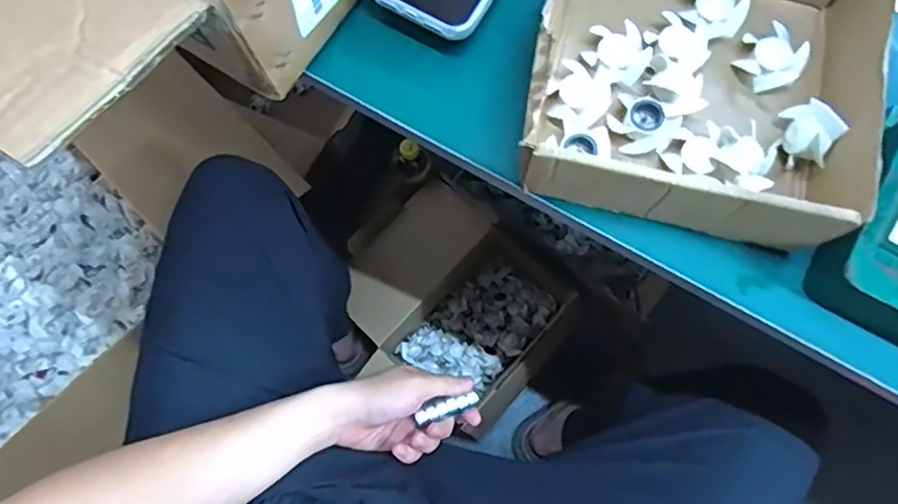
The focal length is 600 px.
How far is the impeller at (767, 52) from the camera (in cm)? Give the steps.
Endpoints: (787, 31), (751, 86)
Real span ≈ 4.5 cm
Span in the image = sqrt((787 - 751)^2 + (86 - 31)^2) = 66 px
Depth = focal length * real span / span in the image = 600 * 4.5 / 66 = 40.9 cm
